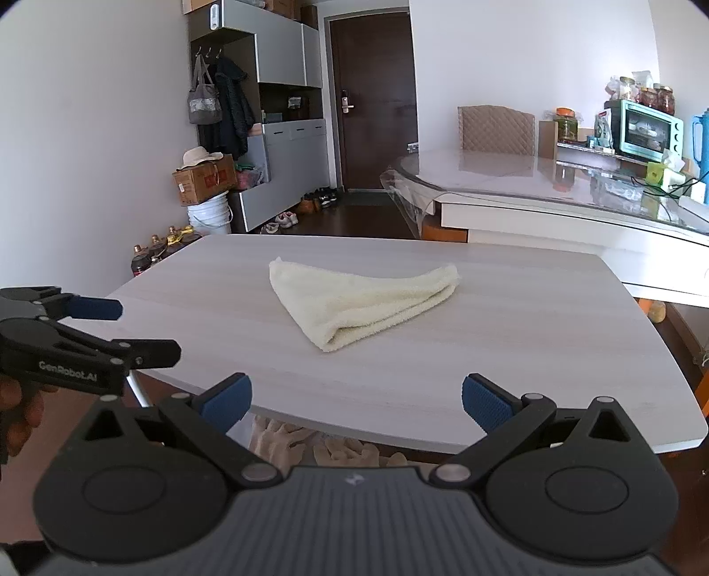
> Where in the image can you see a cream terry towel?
(361, 301)
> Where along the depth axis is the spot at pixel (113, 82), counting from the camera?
124.1 cm
